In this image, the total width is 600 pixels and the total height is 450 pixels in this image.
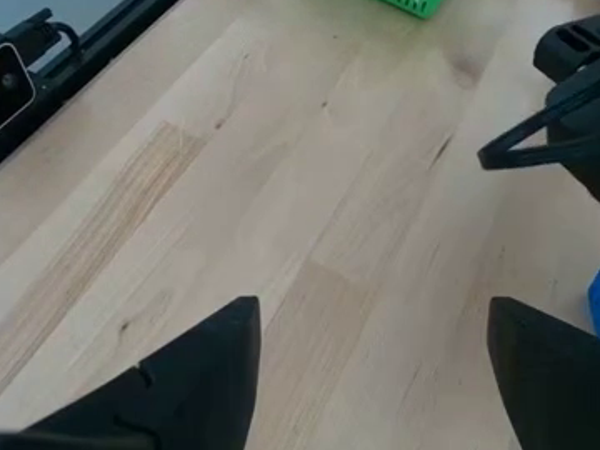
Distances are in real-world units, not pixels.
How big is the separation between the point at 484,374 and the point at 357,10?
0.301 metres

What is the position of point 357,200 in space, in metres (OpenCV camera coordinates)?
(0.037, -0.015, 0.343)

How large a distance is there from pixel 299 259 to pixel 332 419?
0.092 m

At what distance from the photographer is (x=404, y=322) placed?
0.303 metres

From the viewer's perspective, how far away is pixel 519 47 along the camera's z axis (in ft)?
1.442

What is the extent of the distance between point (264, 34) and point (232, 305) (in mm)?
350

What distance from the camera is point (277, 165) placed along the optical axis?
0.351m

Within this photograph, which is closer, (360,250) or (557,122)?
(557,122)

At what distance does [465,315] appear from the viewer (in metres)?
0.310

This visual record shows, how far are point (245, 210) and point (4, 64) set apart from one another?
0.514 ft

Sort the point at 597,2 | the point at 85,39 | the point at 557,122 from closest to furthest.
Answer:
the point at 557,122, the point at 85,39, the point at 597,2

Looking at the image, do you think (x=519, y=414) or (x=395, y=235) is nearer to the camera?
(x=519, y=414)

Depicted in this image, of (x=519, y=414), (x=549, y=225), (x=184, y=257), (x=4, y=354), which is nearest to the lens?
(x=519, y=414)

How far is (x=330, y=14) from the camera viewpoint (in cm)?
43.3

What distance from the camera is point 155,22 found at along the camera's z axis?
16.51 inches

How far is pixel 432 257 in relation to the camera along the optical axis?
32.7 cm

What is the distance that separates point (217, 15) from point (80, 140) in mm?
149

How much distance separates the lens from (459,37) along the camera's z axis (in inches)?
17.19

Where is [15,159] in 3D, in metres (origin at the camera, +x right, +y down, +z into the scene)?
(-0.169, -0.039, 0.333)

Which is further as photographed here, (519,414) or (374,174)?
(374,174)

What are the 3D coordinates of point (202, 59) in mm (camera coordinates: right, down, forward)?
(-69, -119, 392)

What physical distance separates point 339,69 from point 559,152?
23.0 centimetres

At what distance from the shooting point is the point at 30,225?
0.312 metres
